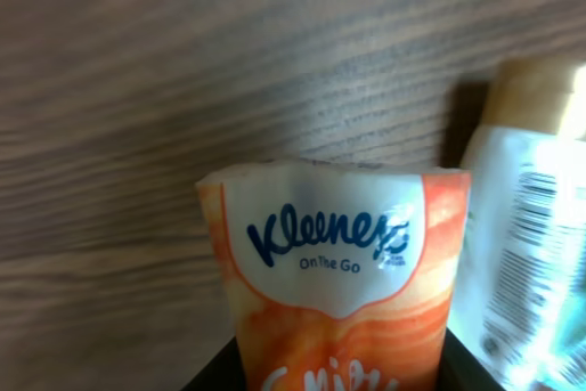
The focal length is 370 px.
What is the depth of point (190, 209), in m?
0.153
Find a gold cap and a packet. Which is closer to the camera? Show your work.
Gold cap: pixel (558, 96), depth ~ 12.3 cm
Packet: pixel (338, 237), depth ~ 6.0 cm
Compare the depths: 6.0 < 12.3
Closer: packet
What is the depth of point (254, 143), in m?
0.152
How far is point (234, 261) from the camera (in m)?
0.063
